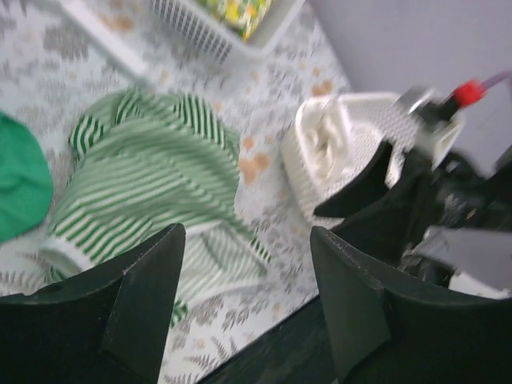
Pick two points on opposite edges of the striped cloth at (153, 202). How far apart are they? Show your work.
Actual span ≈ 24.1 cm
Opposite edges: (69, 181), (249, 228)
Span in the image = √((249 - 69)² + (228 - 181)²) = 186 px
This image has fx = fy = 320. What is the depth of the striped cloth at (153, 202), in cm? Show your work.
Depth = focal length × actual span / span in the image = 320 × 24.1 / 186 = 41.5 cm
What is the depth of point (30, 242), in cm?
35.1
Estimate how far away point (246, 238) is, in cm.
46.3
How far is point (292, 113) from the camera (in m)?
0.61
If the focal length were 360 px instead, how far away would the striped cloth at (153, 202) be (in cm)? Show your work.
Depth = focal length × actual span / span in the image = 360 × 24.1 / 186 = 46.6 cm
